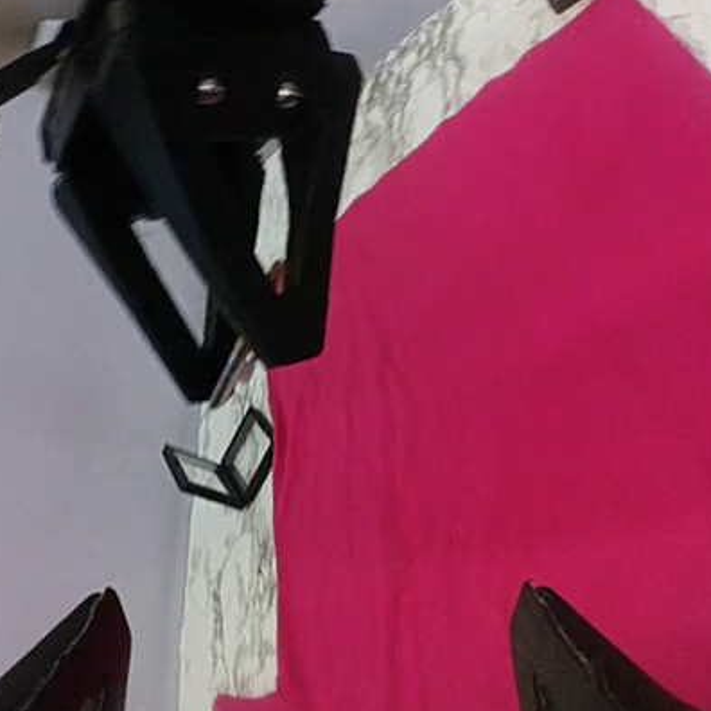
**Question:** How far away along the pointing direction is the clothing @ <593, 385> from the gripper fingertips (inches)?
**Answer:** Roughly 8.2 inches ahead of the tips.

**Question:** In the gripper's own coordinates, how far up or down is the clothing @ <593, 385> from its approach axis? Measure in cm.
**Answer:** Shift 8.2 centimeters down.

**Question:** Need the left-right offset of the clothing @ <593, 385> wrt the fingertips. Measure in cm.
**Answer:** For the clothing @ <593, 385>: 15.6 centimeters right.

